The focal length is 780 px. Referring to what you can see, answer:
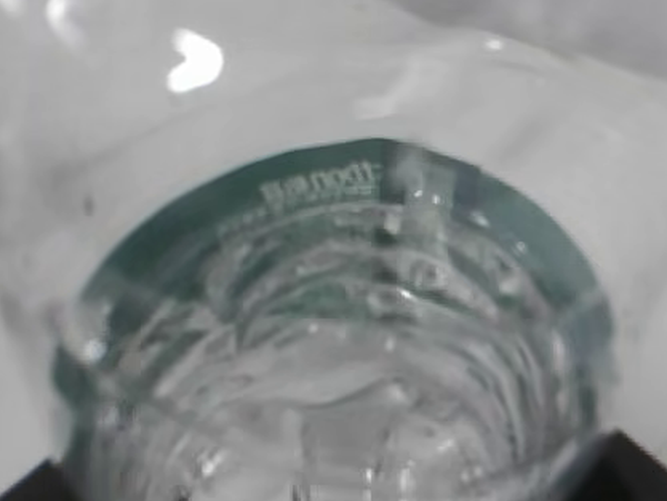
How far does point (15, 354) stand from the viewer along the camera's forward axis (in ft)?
0.733

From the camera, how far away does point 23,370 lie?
218 millimetres

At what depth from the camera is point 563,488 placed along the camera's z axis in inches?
3.82

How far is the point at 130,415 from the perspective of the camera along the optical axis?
0.103 m
